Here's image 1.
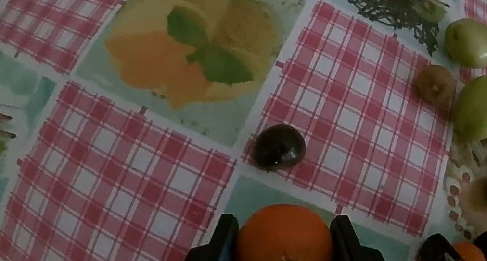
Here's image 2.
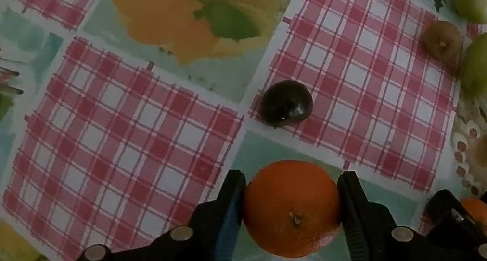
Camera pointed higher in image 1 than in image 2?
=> Yes
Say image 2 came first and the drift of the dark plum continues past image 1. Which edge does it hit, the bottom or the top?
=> The bottom
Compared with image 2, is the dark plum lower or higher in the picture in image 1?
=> Lower
